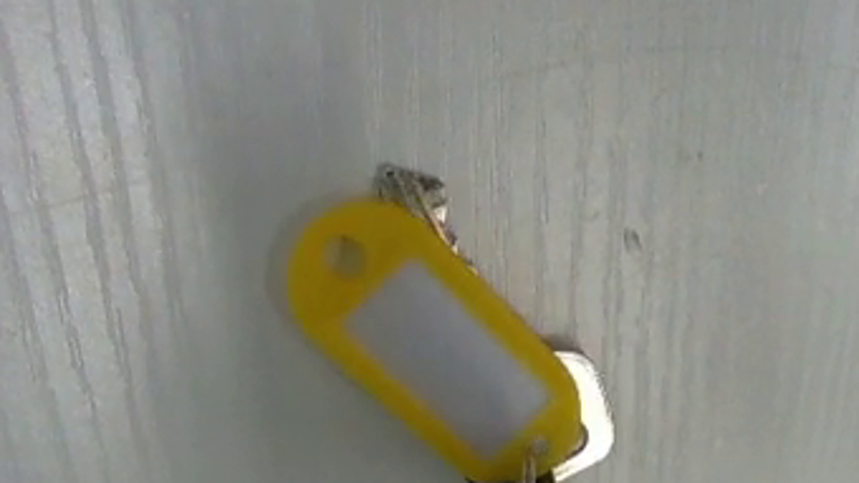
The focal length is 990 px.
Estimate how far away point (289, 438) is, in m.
0.143
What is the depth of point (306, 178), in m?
0.129
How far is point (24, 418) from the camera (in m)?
0.133
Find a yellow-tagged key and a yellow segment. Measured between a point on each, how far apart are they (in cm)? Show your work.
Yellow-tagged key: at (387, 302), depth ≈ 13.7 cm
Yellow segment: at (354, 246), depth ≈ 13.3 cm
Difference across the image ≈ 0.8 cm
Depth difference = 13.7 - 13.3 = 0.4 cm
Total distance = sqrt(difference across the image^2 + depth difference^2) = sqrt(0.8^2 + 0.4^2) = 0.9 cm
